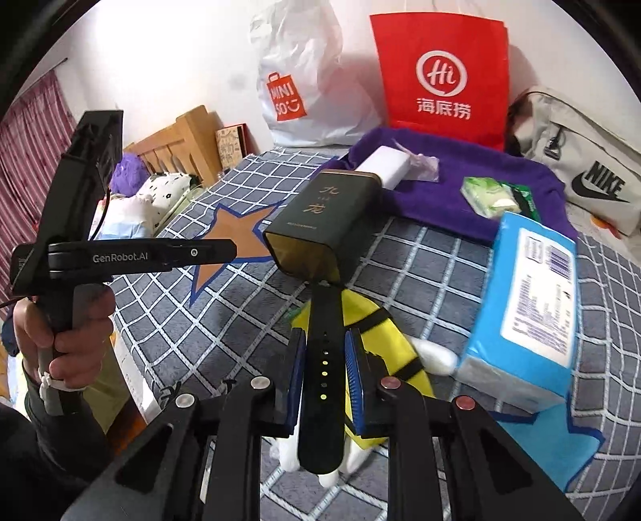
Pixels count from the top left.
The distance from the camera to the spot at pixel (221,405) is 6.6 centimeters.
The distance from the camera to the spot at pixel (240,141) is 74.9 centimeters.
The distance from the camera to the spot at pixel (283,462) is 13.5 centimeters.
